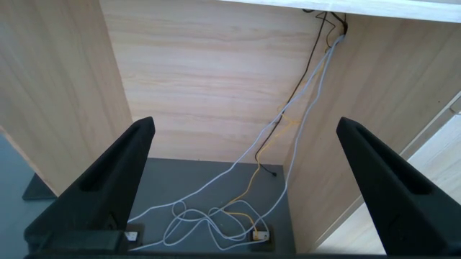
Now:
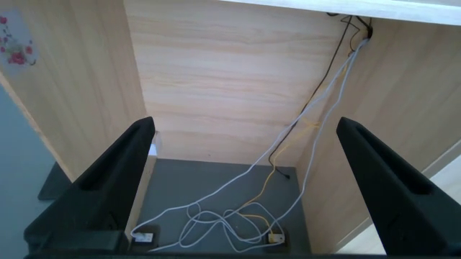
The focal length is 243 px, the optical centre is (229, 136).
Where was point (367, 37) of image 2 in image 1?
[343, 34]
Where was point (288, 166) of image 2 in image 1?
[275, 164]
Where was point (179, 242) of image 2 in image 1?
[163, 241]
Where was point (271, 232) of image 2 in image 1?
[255, 229]
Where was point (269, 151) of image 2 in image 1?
[253, 148]
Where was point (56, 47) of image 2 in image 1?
[19, 44]
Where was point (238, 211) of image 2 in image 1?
[223, 209]
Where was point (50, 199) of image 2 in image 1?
[34, 199]
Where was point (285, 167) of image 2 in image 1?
[272, 165]
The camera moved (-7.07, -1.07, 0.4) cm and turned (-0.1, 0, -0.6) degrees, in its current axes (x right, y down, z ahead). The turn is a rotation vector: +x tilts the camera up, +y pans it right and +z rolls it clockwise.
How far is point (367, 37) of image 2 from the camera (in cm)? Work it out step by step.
Same point in image 1: (343, 34)
Lens distortion: small
Without the rotation = (343, 34) rotated by (0.1, 0, 0.6) degrees = (344, 35)
Shift in x = 344 − 367 = -23 px
Pixels from centre = 344 − 229 = 115 px
Depth = (focal length × move right − pixels from centre × move ahead) ÷ shift = (243 × (-7.07) − 115 × 0.4) ÷ (-23) = (-1718.01 − 46) ÷ (-23) = -1764.01 ÷ (-23) = 76.7 cm
